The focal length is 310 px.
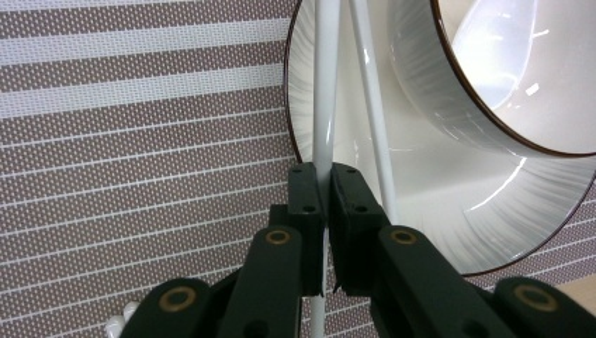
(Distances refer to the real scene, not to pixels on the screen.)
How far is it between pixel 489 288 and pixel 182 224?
0.190 meters

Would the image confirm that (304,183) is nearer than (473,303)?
No

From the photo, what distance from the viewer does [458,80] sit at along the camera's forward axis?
9.4 cm

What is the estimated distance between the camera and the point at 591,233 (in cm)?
20.9

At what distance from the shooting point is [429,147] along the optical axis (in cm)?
16.8

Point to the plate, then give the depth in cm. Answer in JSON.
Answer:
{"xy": [423, 204], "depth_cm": 16.8}

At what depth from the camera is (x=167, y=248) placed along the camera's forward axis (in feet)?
0.489

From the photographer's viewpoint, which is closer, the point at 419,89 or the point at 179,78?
the point at 419,89

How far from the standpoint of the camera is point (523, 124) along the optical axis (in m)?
0.139

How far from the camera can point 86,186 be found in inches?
5.52

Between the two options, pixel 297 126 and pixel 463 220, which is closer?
pixel 297 126

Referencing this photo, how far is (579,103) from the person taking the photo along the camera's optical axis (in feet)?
0.417

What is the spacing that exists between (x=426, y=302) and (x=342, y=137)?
0.112 metres

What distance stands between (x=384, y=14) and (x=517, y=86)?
2.95 inches

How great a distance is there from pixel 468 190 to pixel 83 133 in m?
0.202

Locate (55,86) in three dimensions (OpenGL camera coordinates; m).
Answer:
(-0.108, 0.037, -0.136)

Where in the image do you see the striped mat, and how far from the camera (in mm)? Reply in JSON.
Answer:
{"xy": [142, 141], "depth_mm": 144}

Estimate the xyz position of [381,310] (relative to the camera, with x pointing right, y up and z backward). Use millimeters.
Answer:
(20, -34, -72)

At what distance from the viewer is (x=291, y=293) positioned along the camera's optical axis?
0.055 m
